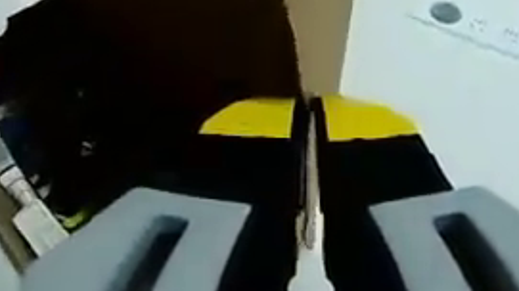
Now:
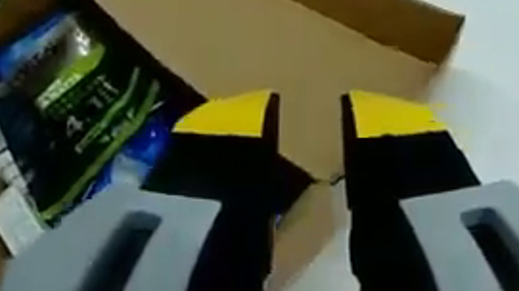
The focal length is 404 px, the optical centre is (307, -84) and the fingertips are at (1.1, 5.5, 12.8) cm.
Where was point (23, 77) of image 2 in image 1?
[30, 101]
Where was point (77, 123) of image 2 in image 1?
[89, 146]
